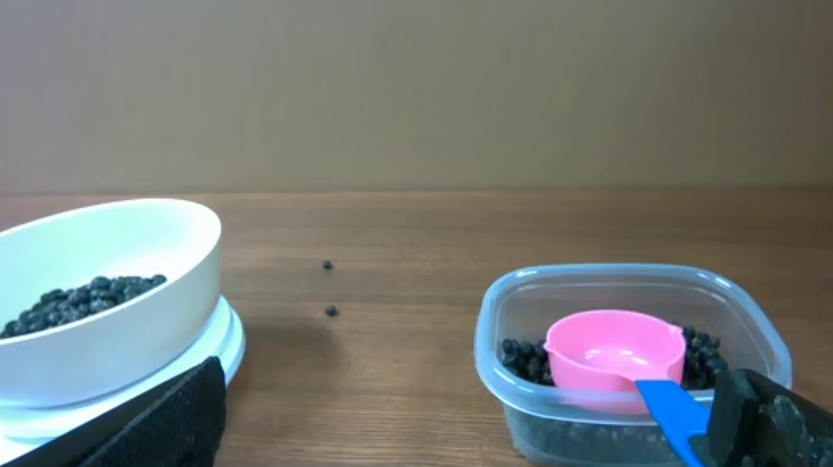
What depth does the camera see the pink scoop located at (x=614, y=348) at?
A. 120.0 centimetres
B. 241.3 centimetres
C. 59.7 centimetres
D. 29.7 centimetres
D. 29.7 centimetres
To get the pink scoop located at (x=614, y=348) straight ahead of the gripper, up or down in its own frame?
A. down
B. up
A. down
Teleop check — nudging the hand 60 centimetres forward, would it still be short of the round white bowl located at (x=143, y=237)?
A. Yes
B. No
B. No
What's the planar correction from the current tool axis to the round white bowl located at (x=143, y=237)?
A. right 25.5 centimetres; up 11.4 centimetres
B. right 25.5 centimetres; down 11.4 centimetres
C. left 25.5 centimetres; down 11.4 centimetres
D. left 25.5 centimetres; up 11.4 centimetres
C. left 25.5 centimetres; down 11.4 centimetres
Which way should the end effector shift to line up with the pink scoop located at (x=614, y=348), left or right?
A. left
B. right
B. right
